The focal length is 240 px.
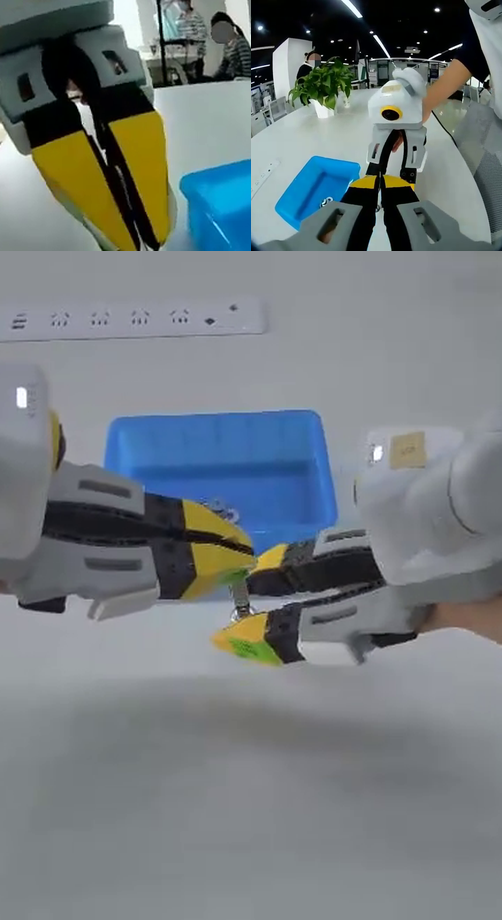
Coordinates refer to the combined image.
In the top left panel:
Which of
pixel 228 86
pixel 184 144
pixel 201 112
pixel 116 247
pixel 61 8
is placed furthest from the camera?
pixel 228 86

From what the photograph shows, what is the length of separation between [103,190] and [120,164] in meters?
0.013

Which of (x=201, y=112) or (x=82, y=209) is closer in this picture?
(x=82, y=209)

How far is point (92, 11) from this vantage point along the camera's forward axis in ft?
0.441

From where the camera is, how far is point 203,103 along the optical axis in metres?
0.577

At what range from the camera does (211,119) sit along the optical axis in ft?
1.513

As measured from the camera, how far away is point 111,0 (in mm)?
136

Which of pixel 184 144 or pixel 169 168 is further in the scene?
pixel 184 144

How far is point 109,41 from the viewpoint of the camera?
0.446 ft

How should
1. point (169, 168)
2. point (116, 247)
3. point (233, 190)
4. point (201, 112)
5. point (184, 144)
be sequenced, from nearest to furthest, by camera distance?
1. point (116, 247)
2. point (233, 190)
3. point (169, 168)
4. point (184, 144)
5. point (201, 112)

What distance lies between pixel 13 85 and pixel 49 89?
0.84 inches

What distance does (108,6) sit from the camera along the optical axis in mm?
138

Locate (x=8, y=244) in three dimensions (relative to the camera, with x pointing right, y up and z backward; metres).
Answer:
(-0.122, -0.113, -0.205)

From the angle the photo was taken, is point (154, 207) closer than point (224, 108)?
Yes

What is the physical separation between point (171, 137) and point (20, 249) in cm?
28.4

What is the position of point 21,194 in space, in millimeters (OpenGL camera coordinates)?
(-141, -85, -296)

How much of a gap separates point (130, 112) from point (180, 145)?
277mm

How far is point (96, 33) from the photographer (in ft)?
0.460

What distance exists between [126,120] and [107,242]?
46 mm

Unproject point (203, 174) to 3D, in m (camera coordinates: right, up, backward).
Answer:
(0.062, -0.038, -0.185)

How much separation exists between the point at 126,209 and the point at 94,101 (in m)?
0.051

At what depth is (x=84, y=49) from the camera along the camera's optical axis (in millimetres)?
131

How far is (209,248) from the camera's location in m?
0.148
